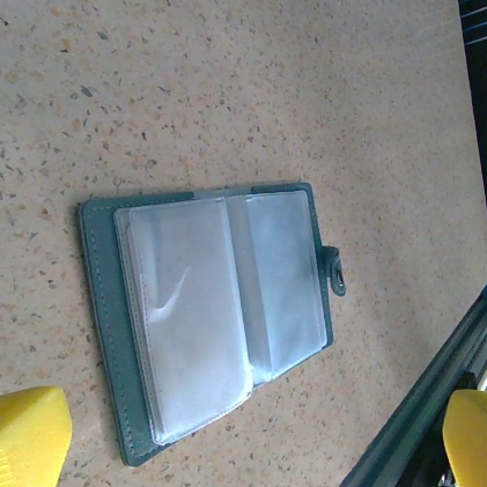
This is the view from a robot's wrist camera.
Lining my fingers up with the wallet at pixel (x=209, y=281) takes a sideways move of twenty-one millimetres to the left.
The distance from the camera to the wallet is two hundred one millimetres.
